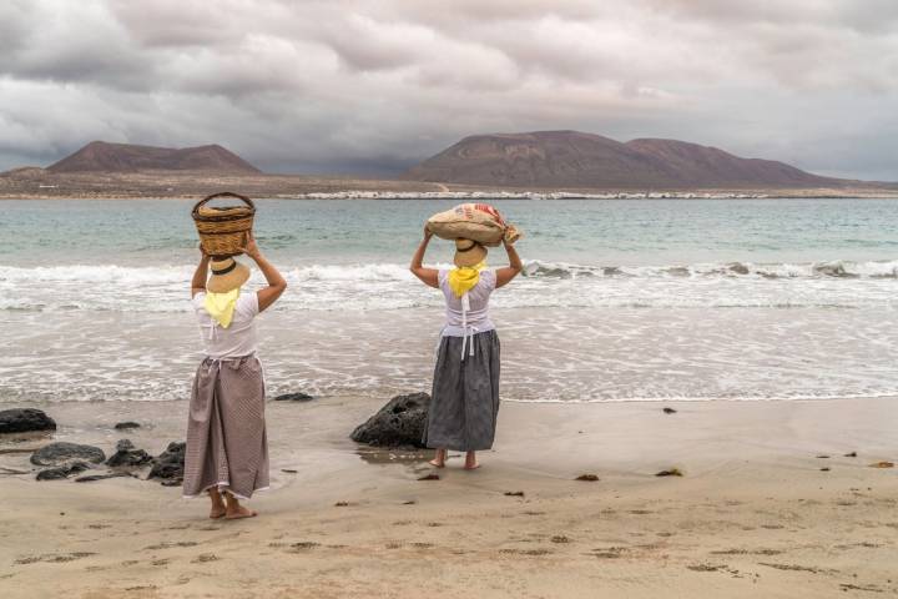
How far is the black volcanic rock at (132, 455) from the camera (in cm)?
600.8
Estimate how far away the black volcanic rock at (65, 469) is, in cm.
568.8
